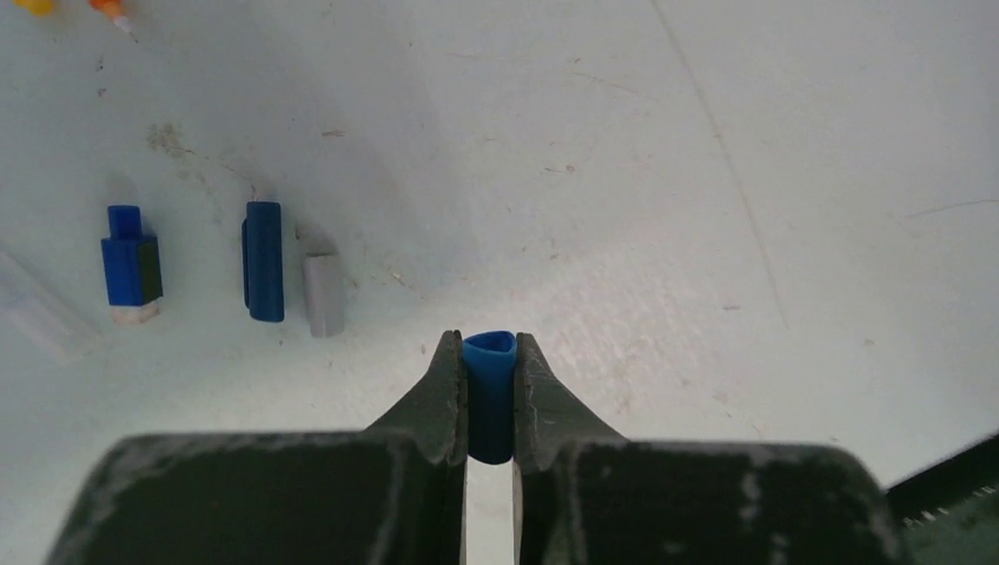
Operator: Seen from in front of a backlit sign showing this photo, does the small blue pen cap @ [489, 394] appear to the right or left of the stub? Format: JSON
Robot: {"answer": "right"}
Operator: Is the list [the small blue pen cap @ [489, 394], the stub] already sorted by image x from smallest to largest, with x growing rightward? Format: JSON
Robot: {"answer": "no"}
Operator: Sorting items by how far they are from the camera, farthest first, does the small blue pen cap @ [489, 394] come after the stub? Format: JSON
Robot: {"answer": "yes"}
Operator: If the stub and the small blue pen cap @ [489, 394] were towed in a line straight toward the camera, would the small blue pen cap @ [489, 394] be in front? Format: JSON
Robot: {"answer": "yes"}
